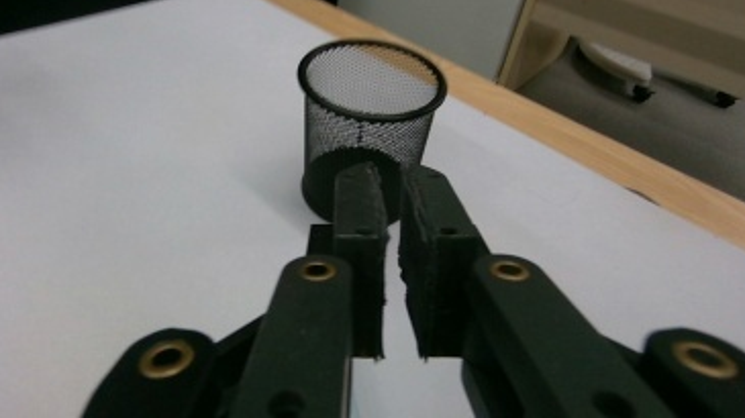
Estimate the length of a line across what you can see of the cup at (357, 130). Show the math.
Real span ≈ 7.6 cm
Endpoints: (305, 130), (429, 130)
Span in the image = 429 - 305 = 124 px
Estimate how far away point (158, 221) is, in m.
0.295
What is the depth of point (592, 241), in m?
0.315
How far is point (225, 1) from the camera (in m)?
0.561
